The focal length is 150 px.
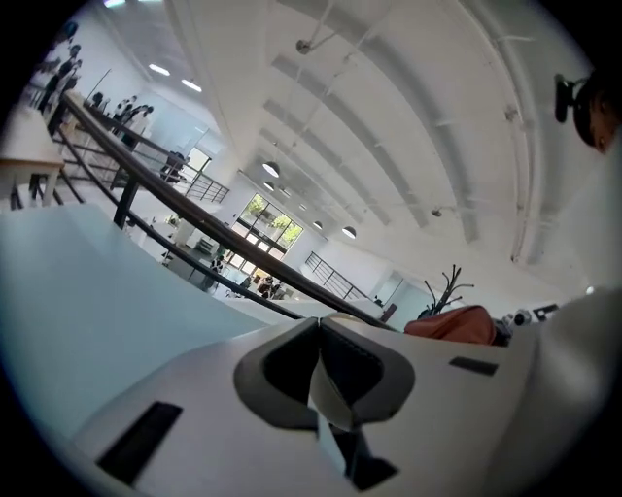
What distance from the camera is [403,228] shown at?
4543 mm

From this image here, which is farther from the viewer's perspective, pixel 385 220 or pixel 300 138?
pixel 385 220

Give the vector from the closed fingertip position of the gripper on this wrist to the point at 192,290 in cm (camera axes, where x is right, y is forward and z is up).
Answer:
(-49.0, 36.6, -12.2)

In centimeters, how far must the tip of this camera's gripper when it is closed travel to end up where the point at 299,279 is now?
66.4

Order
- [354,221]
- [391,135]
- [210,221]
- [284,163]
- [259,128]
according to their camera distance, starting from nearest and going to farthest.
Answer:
[210,221] → [391,135] → [259,128] → [284,163] → [354,221]

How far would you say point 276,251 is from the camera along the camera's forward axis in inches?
293.77

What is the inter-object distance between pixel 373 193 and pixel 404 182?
3.611 ft

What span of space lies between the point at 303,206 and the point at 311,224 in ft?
3.338

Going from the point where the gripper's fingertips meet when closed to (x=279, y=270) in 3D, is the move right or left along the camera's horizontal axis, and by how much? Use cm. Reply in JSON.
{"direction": "left", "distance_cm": 17.5}

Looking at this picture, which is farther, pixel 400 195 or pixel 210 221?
pixel 400 195

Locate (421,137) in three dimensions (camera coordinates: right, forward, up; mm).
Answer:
(1752, 1715, 1789)

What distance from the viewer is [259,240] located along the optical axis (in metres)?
7.229

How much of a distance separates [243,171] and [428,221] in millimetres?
7709

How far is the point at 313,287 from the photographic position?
2.626 feet

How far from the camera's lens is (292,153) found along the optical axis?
4.571m

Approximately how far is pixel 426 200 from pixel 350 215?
321.2cm

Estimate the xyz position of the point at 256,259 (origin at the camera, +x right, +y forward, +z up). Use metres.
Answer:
(-0.265, 0.650, -0.058)

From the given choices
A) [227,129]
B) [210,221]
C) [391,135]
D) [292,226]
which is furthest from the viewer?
[292,226]

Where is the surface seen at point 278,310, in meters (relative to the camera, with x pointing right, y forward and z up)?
(-0.198, 0.781, -0.359)

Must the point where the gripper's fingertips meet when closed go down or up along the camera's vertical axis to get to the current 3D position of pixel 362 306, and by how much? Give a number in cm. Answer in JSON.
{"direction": "down", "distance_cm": 131.7}

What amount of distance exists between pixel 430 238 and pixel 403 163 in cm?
247.2

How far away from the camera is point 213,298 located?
1.748ft

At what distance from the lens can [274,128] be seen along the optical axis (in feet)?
12.287

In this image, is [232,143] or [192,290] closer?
[192,290]

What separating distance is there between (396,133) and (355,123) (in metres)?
0.890

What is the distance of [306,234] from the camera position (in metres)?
7.429

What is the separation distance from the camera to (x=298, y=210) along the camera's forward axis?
23.190 feet
